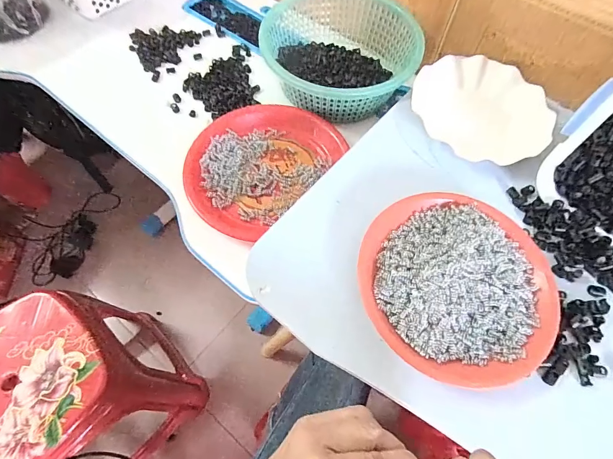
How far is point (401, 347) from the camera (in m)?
0.347
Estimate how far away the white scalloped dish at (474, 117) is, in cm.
47.8
